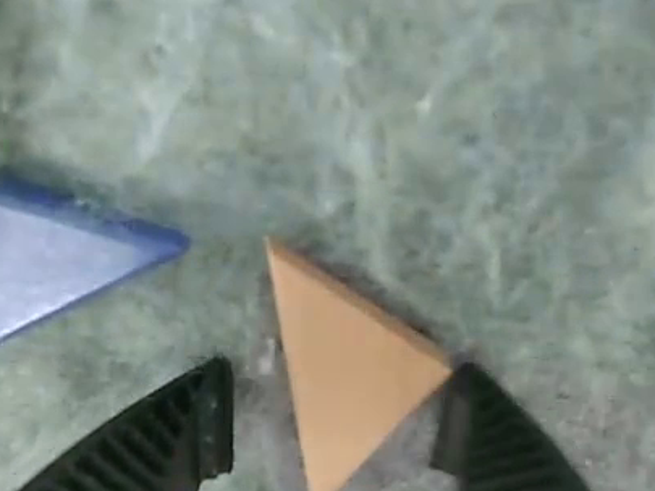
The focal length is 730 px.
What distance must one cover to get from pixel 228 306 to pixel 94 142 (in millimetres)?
33

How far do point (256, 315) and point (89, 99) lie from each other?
4.2cm

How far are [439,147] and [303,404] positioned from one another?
0.148 ft

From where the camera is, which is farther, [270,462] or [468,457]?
[270,462]

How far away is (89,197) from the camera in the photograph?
109mm

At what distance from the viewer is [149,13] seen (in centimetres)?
10.0

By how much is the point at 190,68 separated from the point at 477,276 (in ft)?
0.176

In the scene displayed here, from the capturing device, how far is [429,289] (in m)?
0.117

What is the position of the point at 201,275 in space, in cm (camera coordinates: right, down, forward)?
(-2.0, 0.5, 11.4)

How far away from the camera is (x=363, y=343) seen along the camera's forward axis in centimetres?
11.4

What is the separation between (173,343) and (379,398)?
1.35 inches

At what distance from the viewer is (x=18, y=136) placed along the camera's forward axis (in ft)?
0.343

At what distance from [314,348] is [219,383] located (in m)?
0.016

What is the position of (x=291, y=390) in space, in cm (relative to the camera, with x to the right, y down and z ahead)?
(-0.6, 2.3, 11.7)

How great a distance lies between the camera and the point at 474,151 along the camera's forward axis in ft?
0.357

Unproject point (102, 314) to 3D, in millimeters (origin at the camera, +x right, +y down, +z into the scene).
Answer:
(-36, 11, 116)

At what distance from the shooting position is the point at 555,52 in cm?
10.5

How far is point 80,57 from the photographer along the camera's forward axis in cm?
10.1

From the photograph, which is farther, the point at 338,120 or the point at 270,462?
the point at 270,462

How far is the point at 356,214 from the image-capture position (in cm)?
11.2

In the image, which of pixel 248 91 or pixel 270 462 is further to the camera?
pixel 270 462
